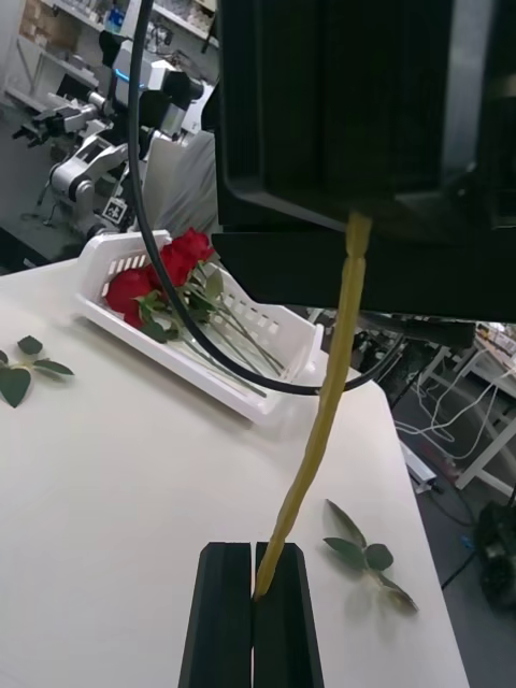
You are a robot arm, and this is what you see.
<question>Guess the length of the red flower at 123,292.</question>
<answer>That's around 8.0 cm.</answer>
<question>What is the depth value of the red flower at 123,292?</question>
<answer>About 66.4 cm from the camera.</answer>
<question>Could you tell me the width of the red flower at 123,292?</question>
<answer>About 5.2 cm across.</answer>
